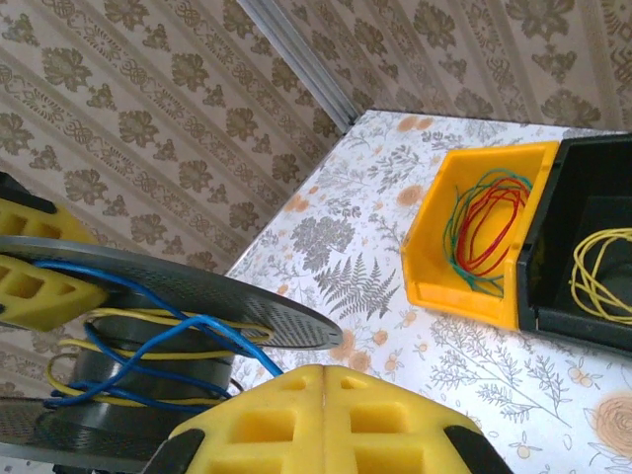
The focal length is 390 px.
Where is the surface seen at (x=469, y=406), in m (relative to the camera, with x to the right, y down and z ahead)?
(0.140, 0.157, 0.355)

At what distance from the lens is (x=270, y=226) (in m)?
0.785

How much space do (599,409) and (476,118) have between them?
422mm

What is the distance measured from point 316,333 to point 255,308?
4.0cm

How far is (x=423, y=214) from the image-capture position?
422mm

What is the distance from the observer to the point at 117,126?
68.5 cm

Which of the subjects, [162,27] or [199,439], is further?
[162,27]

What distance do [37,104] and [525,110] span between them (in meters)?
0.740

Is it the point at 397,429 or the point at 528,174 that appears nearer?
the point at 397,429

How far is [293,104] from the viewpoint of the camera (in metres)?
0.826

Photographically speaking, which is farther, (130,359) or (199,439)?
(130,359)

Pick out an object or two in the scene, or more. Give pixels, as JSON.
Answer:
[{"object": "yellow cable", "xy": [149, 316]}, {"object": "blue cable", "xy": [179, 327]}]

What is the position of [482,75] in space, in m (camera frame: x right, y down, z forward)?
(0.213, -0.210, 0.498)

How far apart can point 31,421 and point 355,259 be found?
0.443 metres

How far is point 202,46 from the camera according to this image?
708mm

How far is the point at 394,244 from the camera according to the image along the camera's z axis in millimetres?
537

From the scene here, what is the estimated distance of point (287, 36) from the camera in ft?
2.455

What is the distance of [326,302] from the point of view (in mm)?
554
